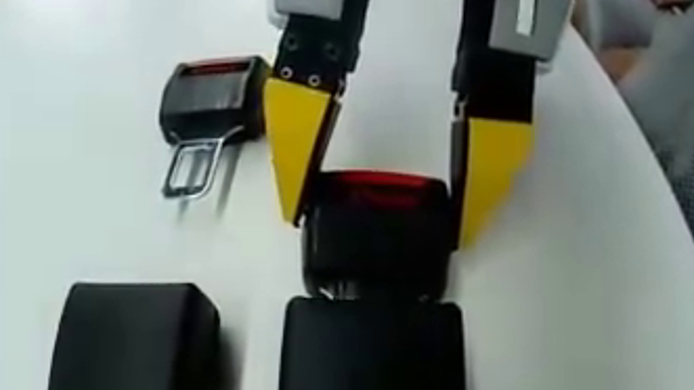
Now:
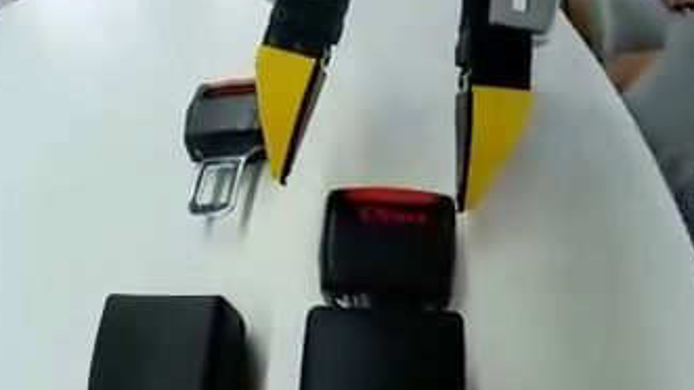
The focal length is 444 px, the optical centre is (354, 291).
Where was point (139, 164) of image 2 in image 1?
[112, 148]
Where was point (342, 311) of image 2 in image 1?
[328, 302]
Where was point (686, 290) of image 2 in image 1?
[685, 284]
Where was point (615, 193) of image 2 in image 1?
[610, 184]
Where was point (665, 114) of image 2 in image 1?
[655, 109]
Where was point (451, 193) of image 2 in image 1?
[441, 180]
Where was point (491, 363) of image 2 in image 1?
[486, 359]
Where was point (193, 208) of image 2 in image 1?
[167, 191]
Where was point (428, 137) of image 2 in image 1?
[417, 122]
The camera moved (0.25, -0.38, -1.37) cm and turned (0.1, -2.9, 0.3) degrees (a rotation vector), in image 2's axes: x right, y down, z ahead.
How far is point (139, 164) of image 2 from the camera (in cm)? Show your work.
Match in image 1: (112, 148)
Lens distortion: too large to triangulate
Depth ≈ 22.7 cm
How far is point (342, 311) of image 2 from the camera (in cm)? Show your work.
Match in image 1: (328, 302)
Lens distortion: small
Without the rotation = (328, 302) rotated by (-0.1, 2.9, -0.3) degrees = (351, 303)
Disparity in x = 351 - 342 = 9 px, too small to triangulate
Depth ≈ 14.4 cm
